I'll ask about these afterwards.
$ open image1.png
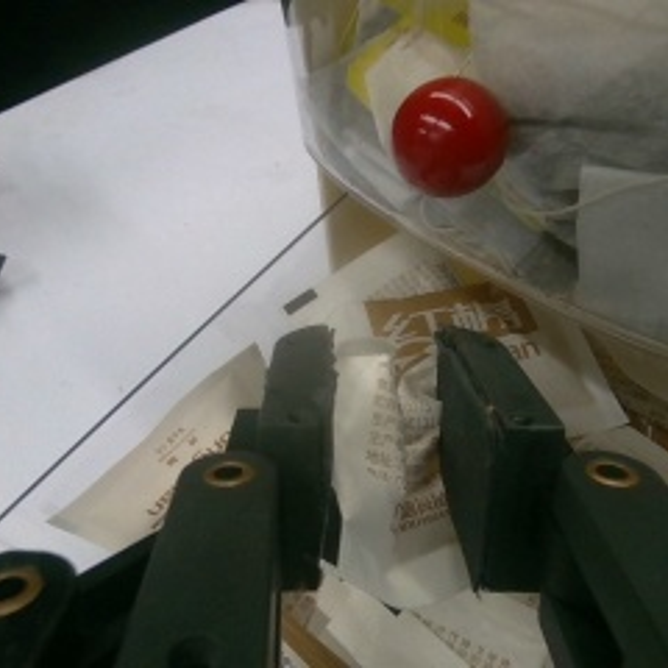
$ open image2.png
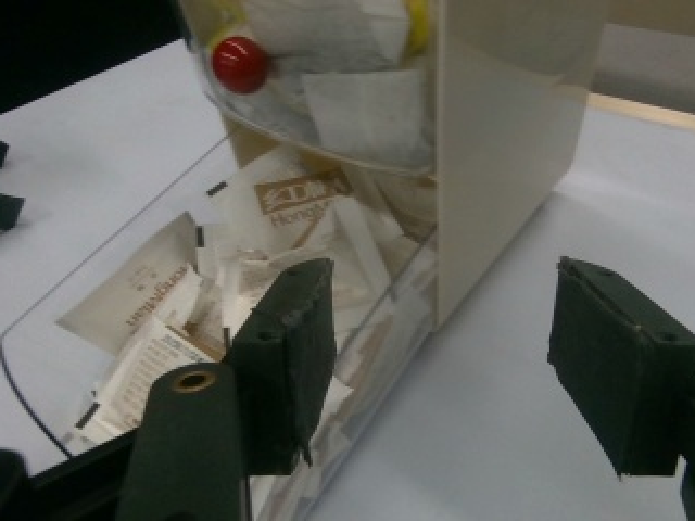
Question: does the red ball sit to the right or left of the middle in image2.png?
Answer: Left.

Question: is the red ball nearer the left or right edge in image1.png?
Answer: Right.

